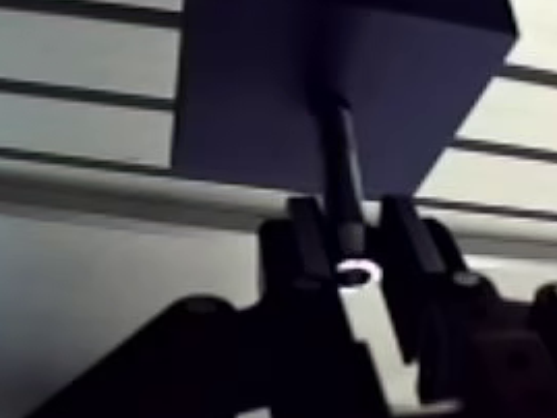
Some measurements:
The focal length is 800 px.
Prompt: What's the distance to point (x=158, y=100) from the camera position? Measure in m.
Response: That's 0.318m.

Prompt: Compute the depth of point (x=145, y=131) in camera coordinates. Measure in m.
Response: 0.329m.

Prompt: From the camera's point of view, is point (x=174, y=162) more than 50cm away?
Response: no

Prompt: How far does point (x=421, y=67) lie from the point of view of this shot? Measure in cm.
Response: Roughly 18.9cm from the viewpoint.

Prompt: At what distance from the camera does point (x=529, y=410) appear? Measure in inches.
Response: It's about 3.9in away.

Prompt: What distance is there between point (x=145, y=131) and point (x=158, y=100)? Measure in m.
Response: That's roughly 0.018m.

